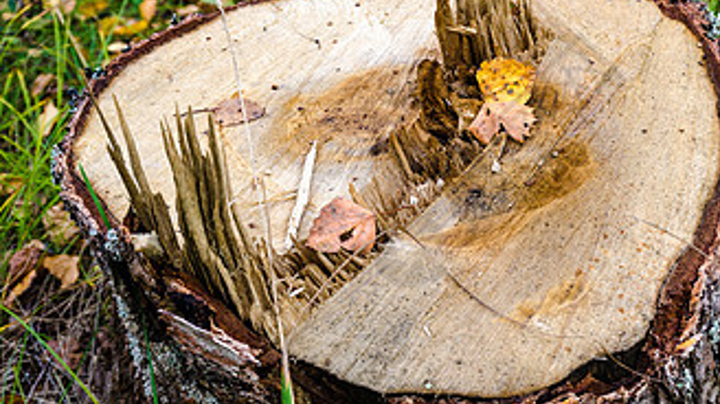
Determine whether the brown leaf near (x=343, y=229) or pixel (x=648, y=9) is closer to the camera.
The brown leaf near (x=343, y=229), it seems.
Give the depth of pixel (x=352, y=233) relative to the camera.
Maybe 28.5 inches.
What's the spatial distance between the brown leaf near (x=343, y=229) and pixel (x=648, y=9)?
Roughly 12.0 inches in a straight line.
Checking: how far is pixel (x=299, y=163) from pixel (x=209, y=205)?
~5.5 inches
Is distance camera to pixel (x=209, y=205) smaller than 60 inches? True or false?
true
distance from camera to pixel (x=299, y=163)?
About 31.1 inches from the camera.
